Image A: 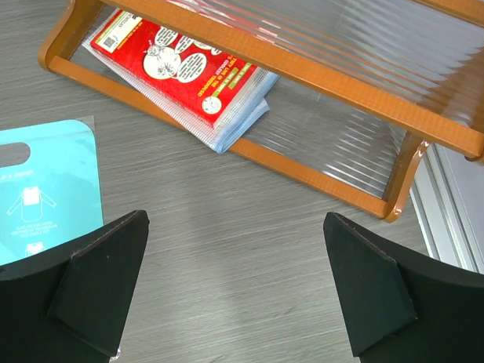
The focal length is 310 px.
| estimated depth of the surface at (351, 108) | 419 mm |
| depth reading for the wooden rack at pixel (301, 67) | 258 mm |
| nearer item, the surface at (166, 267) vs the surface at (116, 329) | The surface at (116, 329) |
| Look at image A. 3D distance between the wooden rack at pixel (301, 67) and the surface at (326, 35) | 112 mm |
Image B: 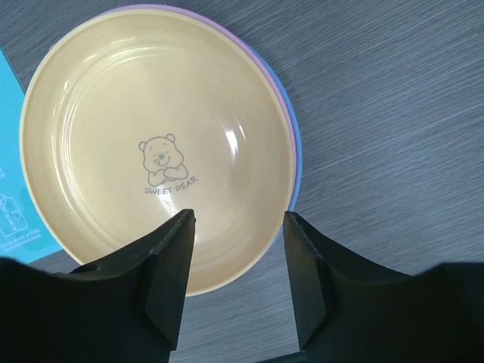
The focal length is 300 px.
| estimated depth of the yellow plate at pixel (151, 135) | 225 mm |
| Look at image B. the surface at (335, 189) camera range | 236 mm |
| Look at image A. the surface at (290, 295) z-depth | 369 mm |
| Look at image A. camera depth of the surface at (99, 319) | 99 mm |
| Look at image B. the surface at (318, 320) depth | 79 mm |
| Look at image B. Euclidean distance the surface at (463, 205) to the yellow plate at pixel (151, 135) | 242 mm |
